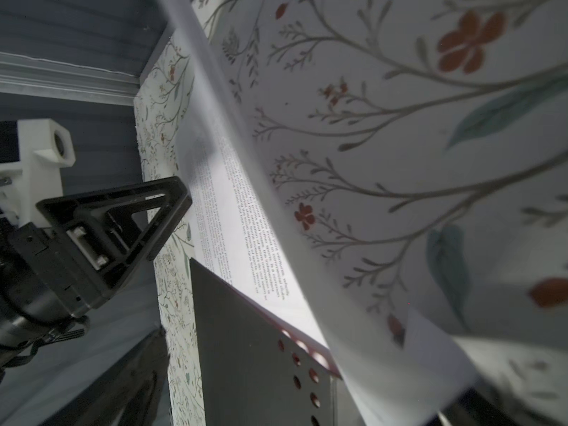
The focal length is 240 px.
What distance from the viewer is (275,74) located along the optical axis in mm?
136

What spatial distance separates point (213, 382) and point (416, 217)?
12.28 inches

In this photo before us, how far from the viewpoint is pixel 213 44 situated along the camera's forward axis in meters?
0.185

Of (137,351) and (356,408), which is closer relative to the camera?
(137,351)

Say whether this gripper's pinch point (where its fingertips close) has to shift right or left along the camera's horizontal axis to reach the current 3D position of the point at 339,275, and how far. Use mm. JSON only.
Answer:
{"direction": "right", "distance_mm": 29}

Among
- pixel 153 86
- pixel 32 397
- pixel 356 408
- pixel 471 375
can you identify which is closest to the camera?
pixel 471 375

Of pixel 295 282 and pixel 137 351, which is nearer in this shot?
pixel 137 351

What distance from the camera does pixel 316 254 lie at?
0.429ft

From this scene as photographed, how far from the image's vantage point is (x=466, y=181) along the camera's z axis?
75 millimetres

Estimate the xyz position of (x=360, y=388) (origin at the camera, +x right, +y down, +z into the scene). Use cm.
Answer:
(3.7, 8.0, 11.8)

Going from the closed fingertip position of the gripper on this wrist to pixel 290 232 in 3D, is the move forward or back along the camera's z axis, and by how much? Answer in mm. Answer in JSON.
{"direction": "forward", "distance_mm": 50}

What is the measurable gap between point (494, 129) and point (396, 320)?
7.2cm

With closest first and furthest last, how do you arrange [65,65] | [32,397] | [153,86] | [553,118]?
1. [553,118]
2. [153,86]
3. [65,65]
4. [32,397]

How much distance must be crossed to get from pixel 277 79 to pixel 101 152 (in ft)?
1.673

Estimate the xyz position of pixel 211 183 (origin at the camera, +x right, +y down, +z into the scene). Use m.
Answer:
(-0.068, -0.026, 0.224)

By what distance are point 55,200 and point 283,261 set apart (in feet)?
0.456

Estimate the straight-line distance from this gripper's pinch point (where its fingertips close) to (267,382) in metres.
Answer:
0.123

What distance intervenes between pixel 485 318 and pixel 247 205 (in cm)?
14.2

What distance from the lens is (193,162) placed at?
0.833 ft

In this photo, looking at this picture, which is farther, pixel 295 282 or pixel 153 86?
pixel 153 86

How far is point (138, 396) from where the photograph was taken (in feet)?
0.254

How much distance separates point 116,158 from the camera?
50.1 centimetres

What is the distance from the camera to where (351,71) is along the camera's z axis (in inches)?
3.92

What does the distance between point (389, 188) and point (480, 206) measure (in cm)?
2.9

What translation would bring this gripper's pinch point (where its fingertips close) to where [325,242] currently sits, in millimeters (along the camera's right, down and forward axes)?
(23, -34, 29)

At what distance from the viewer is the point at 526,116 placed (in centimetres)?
6.3

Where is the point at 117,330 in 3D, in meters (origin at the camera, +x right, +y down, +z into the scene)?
(-0.370, 0.245, 0.535)
